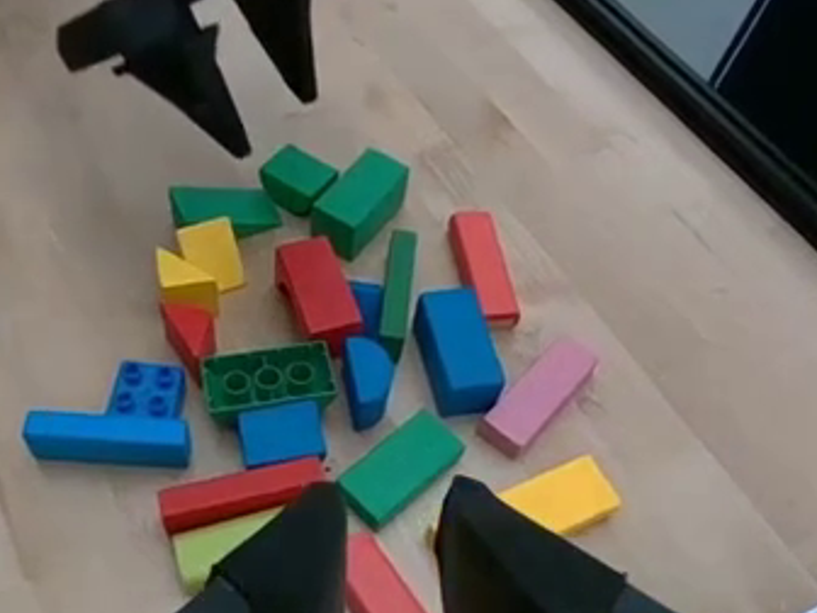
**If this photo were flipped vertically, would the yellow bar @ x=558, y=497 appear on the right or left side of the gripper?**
Right.

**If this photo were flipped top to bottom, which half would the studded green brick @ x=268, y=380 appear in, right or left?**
Left.

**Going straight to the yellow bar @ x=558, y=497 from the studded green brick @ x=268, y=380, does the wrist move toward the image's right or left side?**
Right.

